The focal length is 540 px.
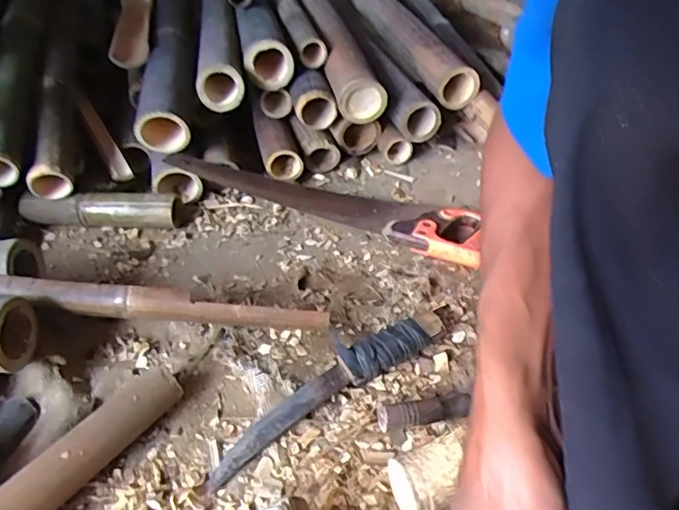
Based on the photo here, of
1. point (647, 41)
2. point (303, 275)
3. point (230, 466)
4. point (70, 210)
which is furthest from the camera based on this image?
point (70, 210)

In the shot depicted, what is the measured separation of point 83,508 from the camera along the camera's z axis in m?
0.49

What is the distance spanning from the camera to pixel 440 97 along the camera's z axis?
883 millimetres

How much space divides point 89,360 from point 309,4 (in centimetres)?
75.3

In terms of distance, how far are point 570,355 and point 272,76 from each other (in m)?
0.72

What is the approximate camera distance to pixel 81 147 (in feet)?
2.87

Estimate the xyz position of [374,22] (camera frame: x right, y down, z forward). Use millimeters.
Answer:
(69, -461, 1062)

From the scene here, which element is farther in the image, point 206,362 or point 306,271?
point 306,271

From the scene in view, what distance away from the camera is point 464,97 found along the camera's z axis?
89.1 centimetres

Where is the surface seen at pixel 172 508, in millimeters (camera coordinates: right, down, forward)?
(-150, 228, 493)

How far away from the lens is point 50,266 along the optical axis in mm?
743

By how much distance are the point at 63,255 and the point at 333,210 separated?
1.275 ft

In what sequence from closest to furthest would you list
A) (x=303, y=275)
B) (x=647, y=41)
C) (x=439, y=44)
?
(x=647, y=41)
(x=303, y=275)
(x=439, y=44)

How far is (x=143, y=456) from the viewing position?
533 millimetres

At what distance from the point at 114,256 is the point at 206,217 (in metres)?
0.14

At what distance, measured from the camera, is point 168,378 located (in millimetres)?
557

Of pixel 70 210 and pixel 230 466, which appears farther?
pixel 70 210

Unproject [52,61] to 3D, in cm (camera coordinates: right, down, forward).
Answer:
(-51.7, -34.9, 96.9)

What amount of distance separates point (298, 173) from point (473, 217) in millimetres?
289

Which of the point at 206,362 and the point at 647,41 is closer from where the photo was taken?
the point at 647,41

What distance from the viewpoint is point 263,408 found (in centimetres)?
57.3

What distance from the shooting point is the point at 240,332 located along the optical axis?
2.103ft

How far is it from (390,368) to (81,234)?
51.0 cm
